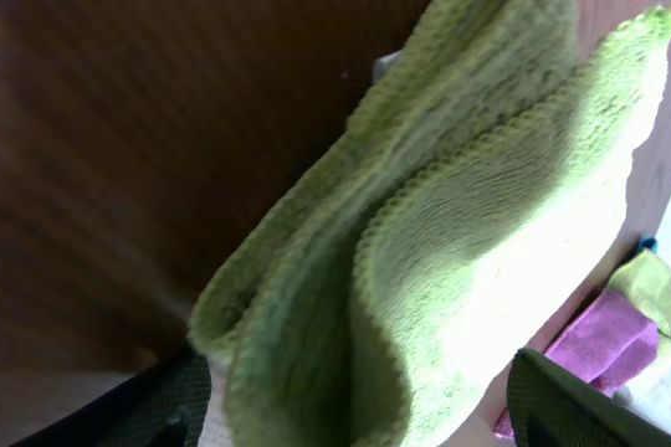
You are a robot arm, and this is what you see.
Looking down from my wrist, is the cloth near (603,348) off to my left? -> No
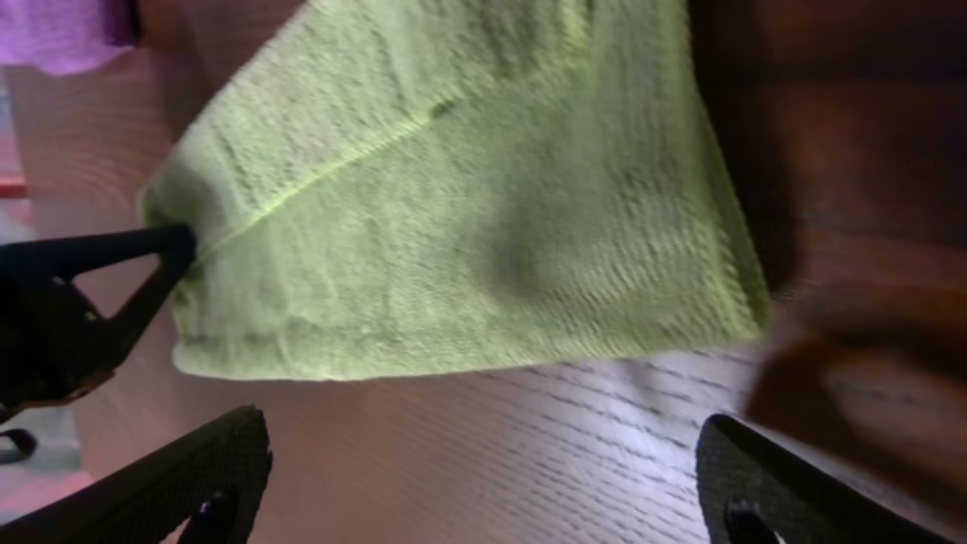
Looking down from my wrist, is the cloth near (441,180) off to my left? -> Yes
